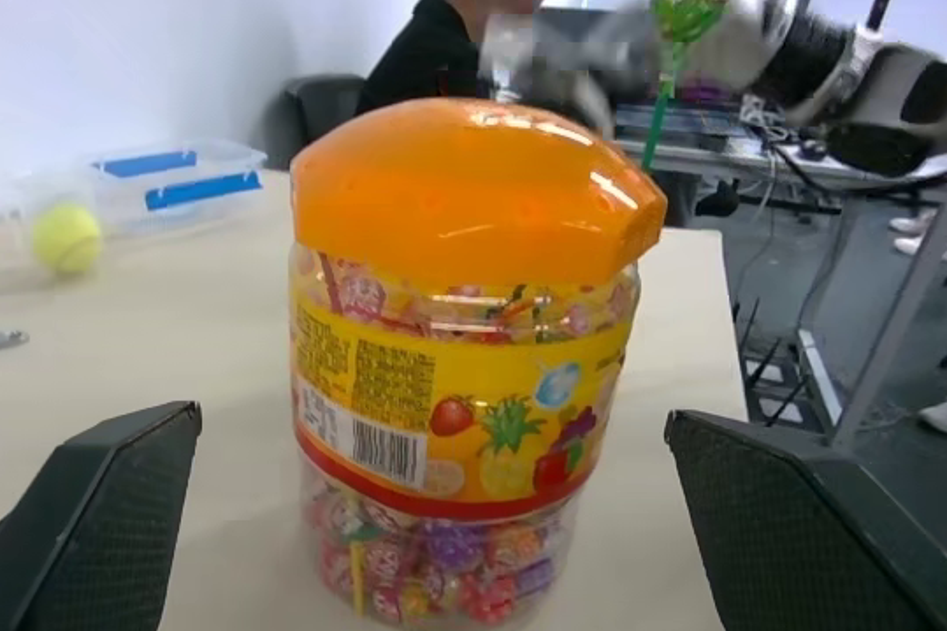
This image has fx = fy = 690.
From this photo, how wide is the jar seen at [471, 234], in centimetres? approximately 11.3 cm
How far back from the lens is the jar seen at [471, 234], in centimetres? approximately 19.4 cm
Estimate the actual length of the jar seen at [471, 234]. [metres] approximately 0.195 m
